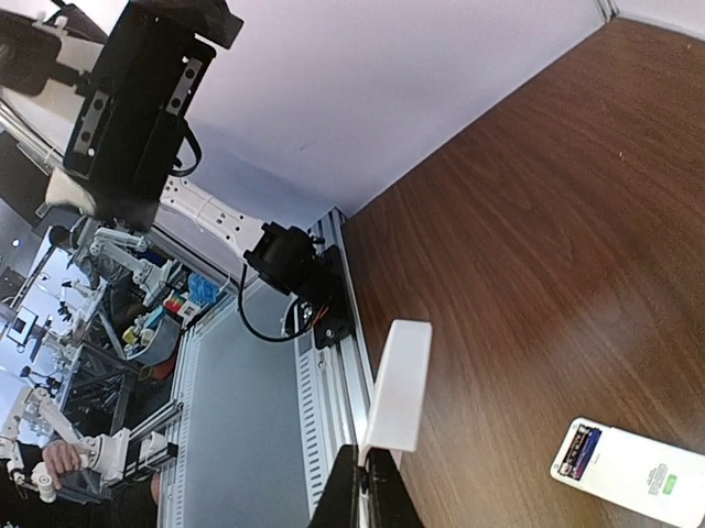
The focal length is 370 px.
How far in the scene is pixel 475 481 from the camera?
291mm

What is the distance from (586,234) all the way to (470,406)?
0.718 ft

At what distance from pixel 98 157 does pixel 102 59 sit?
56 millimetres

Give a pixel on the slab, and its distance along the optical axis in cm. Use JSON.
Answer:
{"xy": [399, 380], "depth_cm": 7.4}

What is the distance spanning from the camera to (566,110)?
18.19 inches

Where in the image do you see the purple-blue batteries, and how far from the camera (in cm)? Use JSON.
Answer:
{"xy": [585, 452], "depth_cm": 23.7}

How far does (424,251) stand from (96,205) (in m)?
0.432

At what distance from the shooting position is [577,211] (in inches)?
14.66

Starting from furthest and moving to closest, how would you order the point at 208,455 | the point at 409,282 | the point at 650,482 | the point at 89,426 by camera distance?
the point at 89,426, the point at 208,455, the point at 409,282, the point at 650,482

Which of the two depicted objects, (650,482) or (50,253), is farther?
(50,253)

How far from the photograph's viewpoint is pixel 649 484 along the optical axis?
0.179 m

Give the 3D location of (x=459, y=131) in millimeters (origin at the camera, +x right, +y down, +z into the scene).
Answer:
(180, -229, 614)

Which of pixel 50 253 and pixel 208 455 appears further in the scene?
pixel 50 253

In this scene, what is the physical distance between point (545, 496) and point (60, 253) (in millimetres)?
4269

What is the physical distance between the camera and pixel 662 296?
0.259 meters

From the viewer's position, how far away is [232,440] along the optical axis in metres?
0.550

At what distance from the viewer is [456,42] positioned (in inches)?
21.91

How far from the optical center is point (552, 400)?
28.8 cm

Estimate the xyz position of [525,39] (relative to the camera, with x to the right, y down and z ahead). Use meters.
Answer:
(0.312, -0.414, 0.560)
